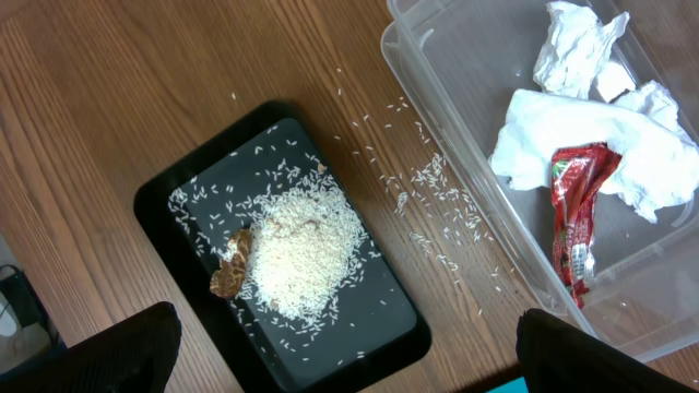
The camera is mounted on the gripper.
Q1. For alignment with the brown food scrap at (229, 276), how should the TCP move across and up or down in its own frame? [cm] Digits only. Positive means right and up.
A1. (-11.9, -15.0)

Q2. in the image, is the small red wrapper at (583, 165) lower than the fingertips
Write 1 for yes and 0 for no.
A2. 0

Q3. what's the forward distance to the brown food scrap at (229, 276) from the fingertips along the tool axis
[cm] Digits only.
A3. 20.7

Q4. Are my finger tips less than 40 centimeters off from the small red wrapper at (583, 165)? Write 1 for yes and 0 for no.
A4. 1

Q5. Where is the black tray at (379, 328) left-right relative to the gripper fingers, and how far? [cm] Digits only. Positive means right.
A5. 2.9

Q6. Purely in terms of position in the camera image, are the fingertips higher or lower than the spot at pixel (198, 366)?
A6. higher

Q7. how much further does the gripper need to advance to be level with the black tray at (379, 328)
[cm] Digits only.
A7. 19.5

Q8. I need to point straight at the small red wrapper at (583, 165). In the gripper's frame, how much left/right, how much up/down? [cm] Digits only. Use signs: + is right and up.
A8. (19.5, -3.3)

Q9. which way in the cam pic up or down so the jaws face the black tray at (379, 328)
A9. down

